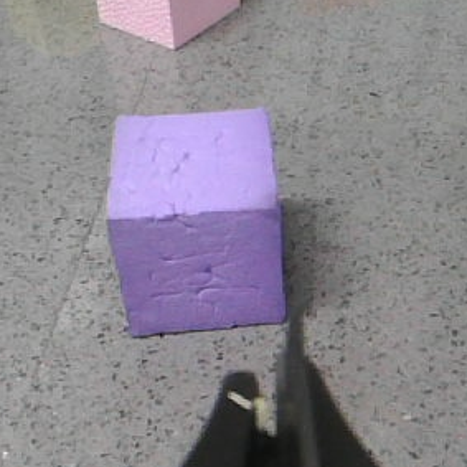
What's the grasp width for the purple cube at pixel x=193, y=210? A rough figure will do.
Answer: Measured across, the purple cube at pixel x=193, y=210 comes to 6 cm.
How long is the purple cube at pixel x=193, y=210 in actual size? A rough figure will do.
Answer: The overall length of the purple cube at pixel x=193, y=210 works out to 8 cm.
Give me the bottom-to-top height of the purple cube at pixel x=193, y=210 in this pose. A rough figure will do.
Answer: The purple cube at pixel x=193, y=210 stands 6 cm high.
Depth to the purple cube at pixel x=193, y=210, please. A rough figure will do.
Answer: From the lens, the purple cube at pixel x=193, y=210 is about 27 cm away.
